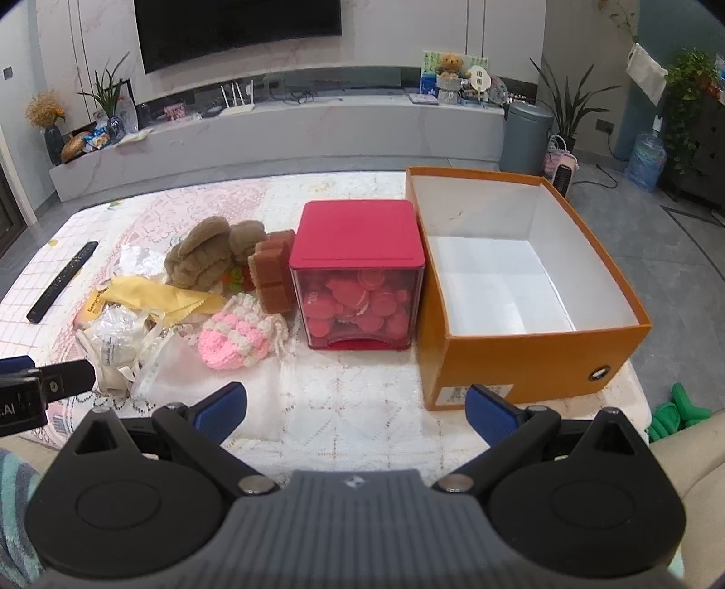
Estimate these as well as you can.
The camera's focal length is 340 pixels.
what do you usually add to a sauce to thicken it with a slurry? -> cornstarch mixed with cold water
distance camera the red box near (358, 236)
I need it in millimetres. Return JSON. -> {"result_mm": 308}
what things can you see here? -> there's an open orange box with a white inside, a clear container with a red lid, a black remote, some soft items, plants and a tv.
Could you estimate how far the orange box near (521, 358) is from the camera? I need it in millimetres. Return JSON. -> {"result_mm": 246}
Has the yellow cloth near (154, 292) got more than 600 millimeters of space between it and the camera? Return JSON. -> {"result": false}
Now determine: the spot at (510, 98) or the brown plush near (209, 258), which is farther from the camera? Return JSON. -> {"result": "spot at (510, 98)"}
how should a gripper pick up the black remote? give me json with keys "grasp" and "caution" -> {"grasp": "close the jaws across its narrow width near the middle", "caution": "squeeze gently and avoid pressing the buttons"}
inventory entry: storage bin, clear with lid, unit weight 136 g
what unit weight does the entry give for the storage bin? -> the entry gives a unit weight of 136 g.
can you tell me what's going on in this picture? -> a black gripper with blue pads faces a cloth-covered table in a living room, with assorted soft items and a couple of containers on it.
